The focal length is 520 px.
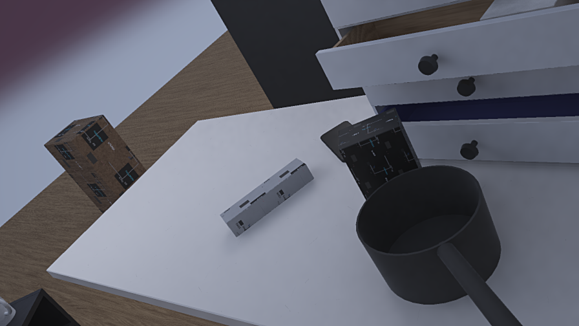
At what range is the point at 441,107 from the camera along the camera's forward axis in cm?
101.2

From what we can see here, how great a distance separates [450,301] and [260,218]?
46.0 centimetres

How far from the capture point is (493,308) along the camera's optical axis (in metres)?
0.474

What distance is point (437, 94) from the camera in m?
0.861

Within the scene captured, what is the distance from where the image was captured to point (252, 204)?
1.009 m

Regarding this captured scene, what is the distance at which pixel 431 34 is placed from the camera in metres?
0.707

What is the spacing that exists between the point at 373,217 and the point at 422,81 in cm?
26.2

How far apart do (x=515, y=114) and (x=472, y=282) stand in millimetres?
460

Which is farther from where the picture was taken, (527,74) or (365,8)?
(365,8)

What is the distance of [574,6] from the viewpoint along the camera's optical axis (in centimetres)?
57.5

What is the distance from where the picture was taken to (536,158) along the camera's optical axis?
0.760 metres

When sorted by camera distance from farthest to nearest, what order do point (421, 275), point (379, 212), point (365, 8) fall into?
point (365, 8)
point (379, 212)
point (421, 275)

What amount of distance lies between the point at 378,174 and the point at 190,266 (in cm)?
44.9

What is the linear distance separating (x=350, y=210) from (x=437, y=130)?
0.660 ft

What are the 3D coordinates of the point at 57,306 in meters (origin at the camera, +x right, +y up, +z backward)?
(-0.668, -0.413, -1.489)

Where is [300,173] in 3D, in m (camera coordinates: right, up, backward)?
(0.023, -0.020, -1.034)

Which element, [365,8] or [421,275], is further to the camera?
[365,8]

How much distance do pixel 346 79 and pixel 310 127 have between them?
15.27 inches

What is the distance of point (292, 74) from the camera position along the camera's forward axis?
1.804 metres

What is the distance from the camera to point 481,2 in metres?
0.806

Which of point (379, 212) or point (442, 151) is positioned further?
point (442, 151)

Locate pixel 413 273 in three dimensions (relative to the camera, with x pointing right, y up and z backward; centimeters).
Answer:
(15.3, -13.5, -63.3)

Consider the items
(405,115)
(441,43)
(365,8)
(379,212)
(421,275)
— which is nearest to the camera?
(421,275)
